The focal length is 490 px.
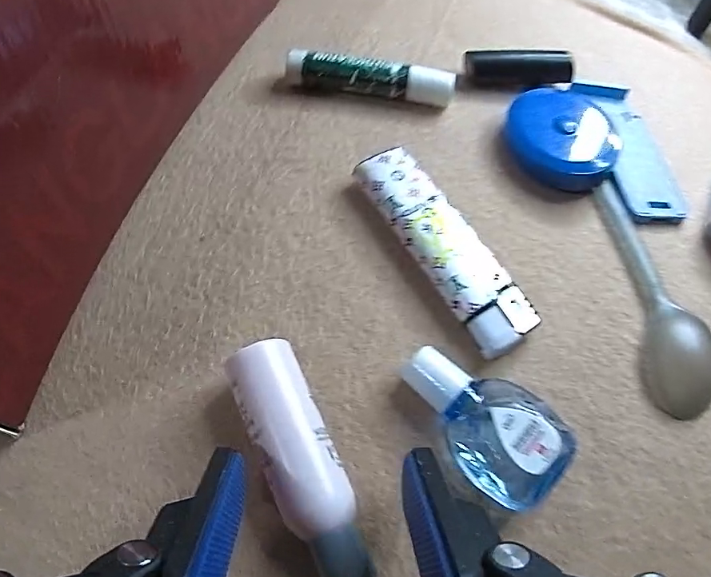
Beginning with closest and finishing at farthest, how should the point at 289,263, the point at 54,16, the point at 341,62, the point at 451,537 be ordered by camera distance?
the point at 451,537 < the point at 54,16 < the point at 289,263 < the point at 341,62

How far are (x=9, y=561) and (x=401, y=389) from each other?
141 mm

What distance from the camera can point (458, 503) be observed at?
0.09 m

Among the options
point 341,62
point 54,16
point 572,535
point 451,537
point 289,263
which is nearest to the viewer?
point 451,537

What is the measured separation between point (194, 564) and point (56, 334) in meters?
0.11

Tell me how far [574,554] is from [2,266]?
0.19 meters

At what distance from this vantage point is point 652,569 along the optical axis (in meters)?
0.12

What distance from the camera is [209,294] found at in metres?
0.16

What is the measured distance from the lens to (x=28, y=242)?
117 millimetres

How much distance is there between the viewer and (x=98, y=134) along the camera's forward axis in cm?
13.5

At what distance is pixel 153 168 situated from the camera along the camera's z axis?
17.8 centimetres

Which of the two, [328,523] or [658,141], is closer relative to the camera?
[328,523]

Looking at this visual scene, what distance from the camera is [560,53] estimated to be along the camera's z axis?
0.664 ft

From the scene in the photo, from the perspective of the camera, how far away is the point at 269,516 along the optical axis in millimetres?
127

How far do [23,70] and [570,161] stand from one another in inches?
7.17

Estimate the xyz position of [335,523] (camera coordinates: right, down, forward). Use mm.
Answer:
(-4, 59, 114)

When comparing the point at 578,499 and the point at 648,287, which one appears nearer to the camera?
the point at 578,499

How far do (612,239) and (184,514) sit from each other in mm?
174

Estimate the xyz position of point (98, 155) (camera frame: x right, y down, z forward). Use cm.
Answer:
(-8.1, -4.4, 13.9)

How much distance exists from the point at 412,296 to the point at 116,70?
0.12 m

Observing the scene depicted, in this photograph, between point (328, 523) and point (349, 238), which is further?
point (349, 238)

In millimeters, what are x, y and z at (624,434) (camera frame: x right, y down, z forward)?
(90, 46, 142)

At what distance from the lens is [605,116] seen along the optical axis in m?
0.18
